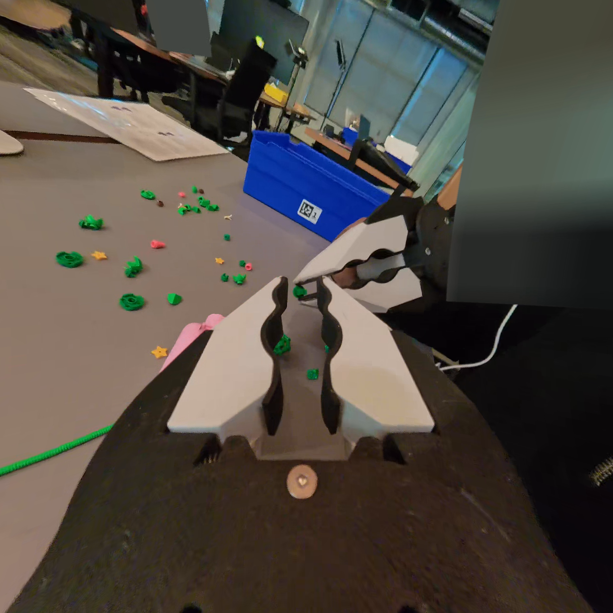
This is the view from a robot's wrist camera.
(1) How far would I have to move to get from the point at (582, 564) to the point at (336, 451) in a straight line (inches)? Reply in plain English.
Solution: The point at (582, 564) and the point at (336, 451) are 5.5 inches apart.
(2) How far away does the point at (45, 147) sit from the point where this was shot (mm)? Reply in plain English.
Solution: The estimated depth of the point at (45, 147) from the camera is 311 millimeters.
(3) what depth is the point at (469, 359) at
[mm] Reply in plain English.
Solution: The point at (469, 359) appears at a camera distance of 360 millimeters.
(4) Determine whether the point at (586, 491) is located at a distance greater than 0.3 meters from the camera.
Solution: No.
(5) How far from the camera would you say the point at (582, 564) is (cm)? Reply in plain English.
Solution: The point at (582, 564) has a depth from the camera of 13.7 centimeters.
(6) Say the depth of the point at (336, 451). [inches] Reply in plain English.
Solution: In camera coordinates, the point at (336, 451) has a depth of 7.6 inches.
